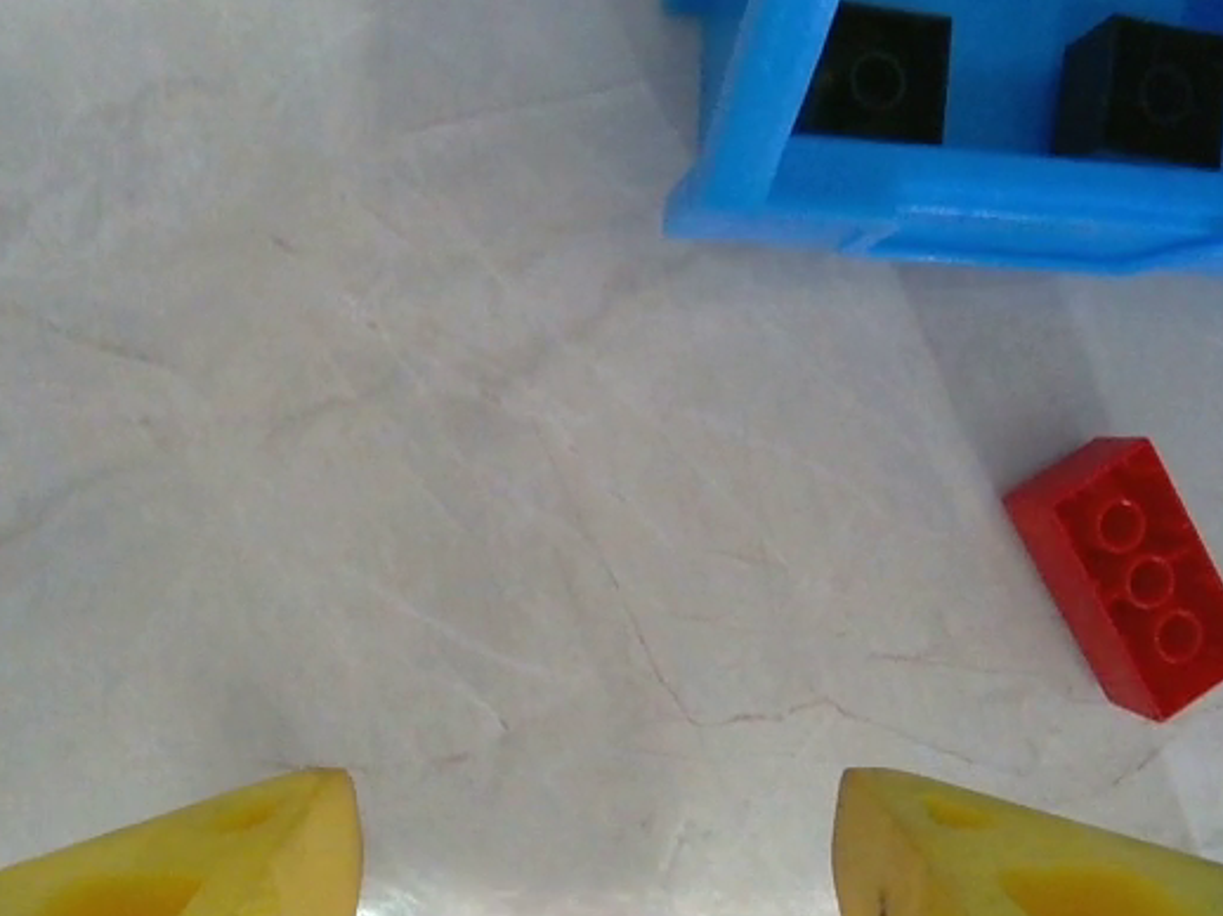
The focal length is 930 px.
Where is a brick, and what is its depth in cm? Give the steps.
Location: (1129, 577)
Opposite edges: (1068, 456), (1197, 698)
Size in the image = √((1197 - 1068)² + (698 - 456)²) = 274 px
Real size ≈ 6.7 cm
Distance from the camera = focal length × real size / size in the image = 930 × 6.7 / 274 = 22.7 cm
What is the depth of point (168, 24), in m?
0.21
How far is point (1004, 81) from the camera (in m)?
0.23
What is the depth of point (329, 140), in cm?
21.5
